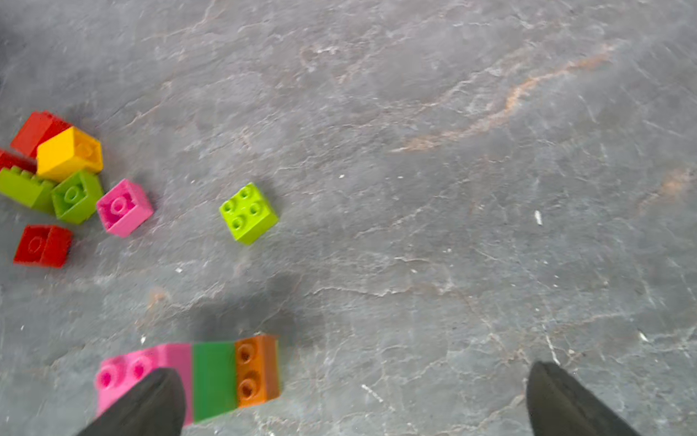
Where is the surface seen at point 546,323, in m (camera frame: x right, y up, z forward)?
(0.122, -0.059, 0.235)

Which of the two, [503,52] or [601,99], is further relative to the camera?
[503,52]

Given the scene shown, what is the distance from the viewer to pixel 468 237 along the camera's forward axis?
259 mm

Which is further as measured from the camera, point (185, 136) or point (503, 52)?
point (185, 136)

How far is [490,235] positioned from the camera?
25.6 centimetres

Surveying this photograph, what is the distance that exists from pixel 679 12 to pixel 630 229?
0.167 meters

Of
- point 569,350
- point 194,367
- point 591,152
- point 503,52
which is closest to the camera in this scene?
point 194,367

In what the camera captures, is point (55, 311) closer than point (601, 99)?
No

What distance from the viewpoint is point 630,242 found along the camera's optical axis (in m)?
0.233

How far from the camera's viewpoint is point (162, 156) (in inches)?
13.66

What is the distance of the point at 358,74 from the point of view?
316 mm

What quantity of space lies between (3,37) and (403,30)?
1.729ft

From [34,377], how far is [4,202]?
0.177 m

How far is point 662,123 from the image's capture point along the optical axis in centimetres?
24.4

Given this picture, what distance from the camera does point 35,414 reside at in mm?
310

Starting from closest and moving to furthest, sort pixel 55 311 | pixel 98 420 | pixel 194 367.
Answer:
1. pixel 98 420
2. pixel 194 367
3. pixel 55 311

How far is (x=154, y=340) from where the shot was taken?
30.0cm

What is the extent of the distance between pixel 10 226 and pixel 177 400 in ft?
1.304

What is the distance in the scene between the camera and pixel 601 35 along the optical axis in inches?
10.62

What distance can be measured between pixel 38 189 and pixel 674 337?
480mm

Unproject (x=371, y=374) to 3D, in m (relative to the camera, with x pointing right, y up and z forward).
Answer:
(0.016, -0.093, 0.254)

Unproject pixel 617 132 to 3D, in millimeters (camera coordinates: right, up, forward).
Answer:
(188, 56, 250)

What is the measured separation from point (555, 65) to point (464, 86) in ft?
0.228
